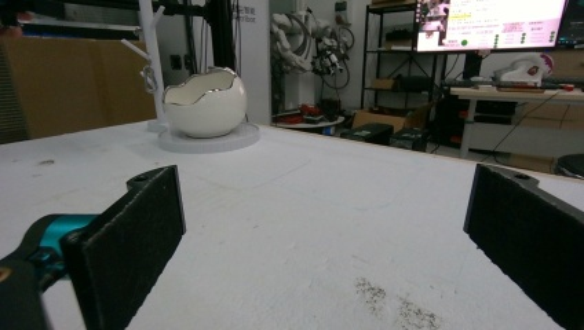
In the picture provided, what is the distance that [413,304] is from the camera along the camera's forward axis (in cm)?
17.0

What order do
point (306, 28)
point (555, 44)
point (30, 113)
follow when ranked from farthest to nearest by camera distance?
point (306, 28)
point (555, 44)
point (30, 113)

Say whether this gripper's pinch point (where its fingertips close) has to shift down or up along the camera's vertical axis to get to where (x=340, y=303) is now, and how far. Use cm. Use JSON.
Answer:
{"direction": "down", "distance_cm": 7.4}

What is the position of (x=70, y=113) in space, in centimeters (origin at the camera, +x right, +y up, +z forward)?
(-79.9, 18.6, 107.6)

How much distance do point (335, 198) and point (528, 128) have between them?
1873 mm

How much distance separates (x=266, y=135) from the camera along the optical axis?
0.523m

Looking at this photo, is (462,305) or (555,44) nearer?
(462,305)

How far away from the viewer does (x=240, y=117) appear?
0.477m

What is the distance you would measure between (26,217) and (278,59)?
273.2 centimetres

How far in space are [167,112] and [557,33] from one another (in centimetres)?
170.9

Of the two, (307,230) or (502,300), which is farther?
(307,230)

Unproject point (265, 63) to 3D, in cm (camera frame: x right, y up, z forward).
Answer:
(-17.6, 67.5, 200.2)

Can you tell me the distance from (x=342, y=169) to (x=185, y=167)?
201mm

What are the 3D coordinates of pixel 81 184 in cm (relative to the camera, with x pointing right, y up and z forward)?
(-23.9, -2.3, 33.8)

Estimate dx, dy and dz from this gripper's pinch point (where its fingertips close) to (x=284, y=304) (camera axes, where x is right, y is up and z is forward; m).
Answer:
(-0.013, -0.074, 0.060)

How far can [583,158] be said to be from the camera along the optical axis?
0.959 meters

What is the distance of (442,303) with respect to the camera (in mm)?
171

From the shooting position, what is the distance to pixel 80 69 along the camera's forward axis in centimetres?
107.8

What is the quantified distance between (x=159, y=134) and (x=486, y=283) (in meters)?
0.532

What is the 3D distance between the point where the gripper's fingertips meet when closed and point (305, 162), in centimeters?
28.2

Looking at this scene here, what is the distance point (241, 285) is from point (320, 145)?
0.309 metres

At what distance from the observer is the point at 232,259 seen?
21.2 cm

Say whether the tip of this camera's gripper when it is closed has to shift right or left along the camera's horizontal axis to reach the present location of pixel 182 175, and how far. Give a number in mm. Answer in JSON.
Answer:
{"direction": "left", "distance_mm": 140}

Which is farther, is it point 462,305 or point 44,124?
point 44,124

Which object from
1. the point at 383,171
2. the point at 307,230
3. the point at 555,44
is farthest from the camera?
the point at 555,44

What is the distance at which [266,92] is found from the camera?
206.5 cm

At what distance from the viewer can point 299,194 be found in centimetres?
30.7
